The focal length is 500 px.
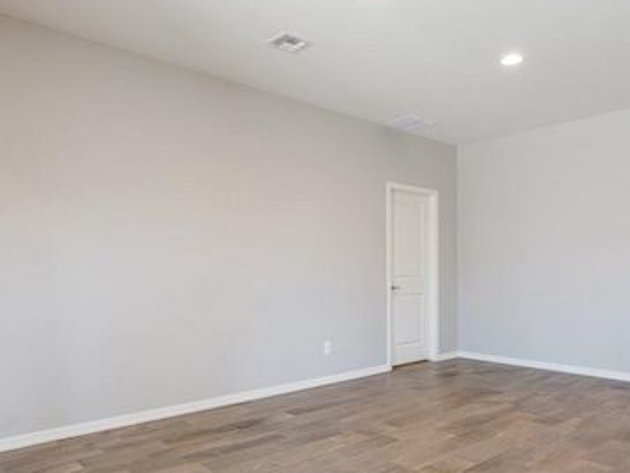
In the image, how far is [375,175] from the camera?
5.48 metres

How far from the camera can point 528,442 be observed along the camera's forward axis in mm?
3085

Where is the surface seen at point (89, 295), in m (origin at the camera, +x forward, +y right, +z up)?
(3.50, -1.56, -0.42)

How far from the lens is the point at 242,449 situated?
3.09 metres

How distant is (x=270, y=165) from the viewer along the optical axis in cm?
459

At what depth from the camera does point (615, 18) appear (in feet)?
10.5

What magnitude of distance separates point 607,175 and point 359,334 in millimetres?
3070

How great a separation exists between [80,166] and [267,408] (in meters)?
2.30

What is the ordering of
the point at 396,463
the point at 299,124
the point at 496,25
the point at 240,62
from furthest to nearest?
the point at 299,124, the point at 240,62, the point at 496,25, the point at 396,463

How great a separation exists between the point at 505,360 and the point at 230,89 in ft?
14.3

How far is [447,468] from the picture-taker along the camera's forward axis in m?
2.69

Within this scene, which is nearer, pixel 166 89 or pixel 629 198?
pixel 166 89

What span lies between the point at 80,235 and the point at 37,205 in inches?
12.3

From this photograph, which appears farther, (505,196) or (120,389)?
(505,196)

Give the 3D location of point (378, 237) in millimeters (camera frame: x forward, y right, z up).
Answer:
(5454, 713, -24)

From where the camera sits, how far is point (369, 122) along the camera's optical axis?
5.48 metres

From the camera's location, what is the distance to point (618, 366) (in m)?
4.85

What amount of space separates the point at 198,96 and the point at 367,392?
2.97 m

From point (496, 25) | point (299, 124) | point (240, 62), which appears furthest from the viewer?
point (299, 124)

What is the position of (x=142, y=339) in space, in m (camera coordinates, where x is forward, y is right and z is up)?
(3.71, -1.28, -0.78)

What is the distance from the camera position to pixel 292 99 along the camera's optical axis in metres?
4.81

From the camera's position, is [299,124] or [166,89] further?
[299,124]

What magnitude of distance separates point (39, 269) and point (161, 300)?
2.77 feet
